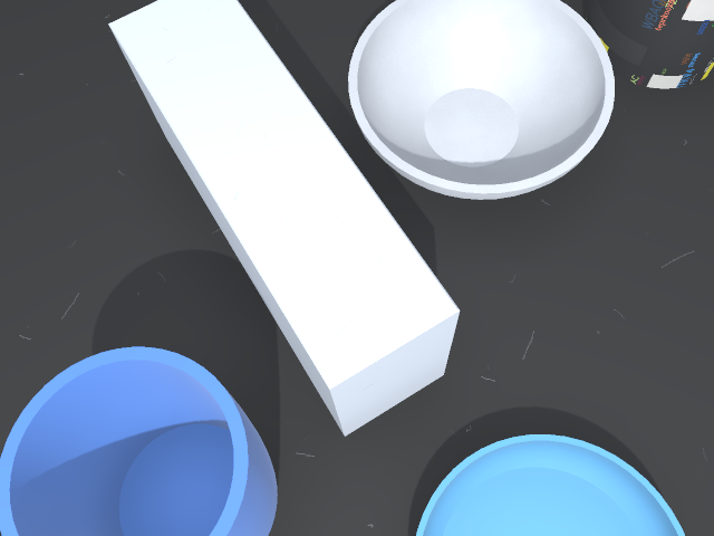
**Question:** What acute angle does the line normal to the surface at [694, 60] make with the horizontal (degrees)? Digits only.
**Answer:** 0

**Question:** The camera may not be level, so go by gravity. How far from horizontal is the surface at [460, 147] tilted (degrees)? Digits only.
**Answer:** 0

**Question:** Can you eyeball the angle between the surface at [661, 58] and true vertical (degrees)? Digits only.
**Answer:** 0

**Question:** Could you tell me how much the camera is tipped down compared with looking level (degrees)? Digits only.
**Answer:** 66

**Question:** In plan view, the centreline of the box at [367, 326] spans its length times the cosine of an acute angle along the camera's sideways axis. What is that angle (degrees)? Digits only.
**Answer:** 59

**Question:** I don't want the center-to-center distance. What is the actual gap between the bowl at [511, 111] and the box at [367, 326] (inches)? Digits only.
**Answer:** 1.0

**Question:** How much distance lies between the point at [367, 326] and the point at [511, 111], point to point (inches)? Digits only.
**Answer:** 7.6

